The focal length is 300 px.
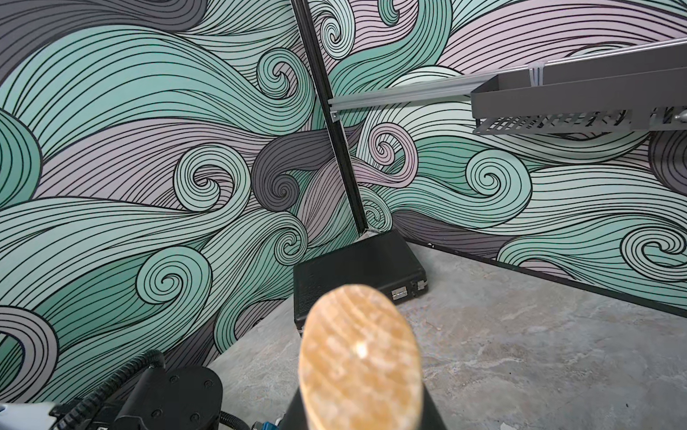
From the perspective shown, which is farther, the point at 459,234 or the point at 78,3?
the point at 459,234

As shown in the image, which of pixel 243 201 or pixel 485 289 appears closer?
pixel 485 289

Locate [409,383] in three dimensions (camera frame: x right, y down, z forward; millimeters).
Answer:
(15, 35, 66)

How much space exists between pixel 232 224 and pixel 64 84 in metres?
0.37

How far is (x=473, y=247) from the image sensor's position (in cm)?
75.1

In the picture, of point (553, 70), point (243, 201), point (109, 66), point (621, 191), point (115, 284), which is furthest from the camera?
point (243, 201)

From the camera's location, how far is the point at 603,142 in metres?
0.47

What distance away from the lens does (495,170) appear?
628 millimetres

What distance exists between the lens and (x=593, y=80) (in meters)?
0.33

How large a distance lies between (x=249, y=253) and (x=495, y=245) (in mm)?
616

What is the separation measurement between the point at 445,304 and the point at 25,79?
0.83 m

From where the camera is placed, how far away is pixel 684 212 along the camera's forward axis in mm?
438

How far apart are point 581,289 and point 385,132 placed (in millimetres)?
545

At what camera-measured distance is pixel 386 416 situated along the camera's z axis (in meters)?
0.06

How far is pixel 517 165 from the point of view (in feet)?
1.93

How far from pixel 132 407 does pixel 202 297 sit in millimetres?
508

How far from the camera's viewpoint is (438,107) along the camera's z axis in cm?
65.8

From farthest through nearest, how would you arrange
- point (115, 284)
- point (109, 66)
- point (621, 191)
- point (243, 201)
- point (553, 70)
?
point (243, 201), point (115, 284), point (109, 66), point (621, 191), point (553, 70)

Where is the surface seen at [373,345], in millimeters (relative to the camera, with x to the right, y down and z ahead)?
(7, 29, 71)

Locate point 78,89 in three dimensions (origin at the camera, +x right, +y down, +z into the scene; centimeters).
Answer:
(-45.6, -20.2, 53.4)

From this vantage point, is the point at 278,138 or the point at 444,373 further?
the point at 278,138

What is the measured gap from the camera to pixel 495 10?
1.607 feet

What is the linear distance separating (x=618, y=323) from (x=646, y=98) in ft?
1.24
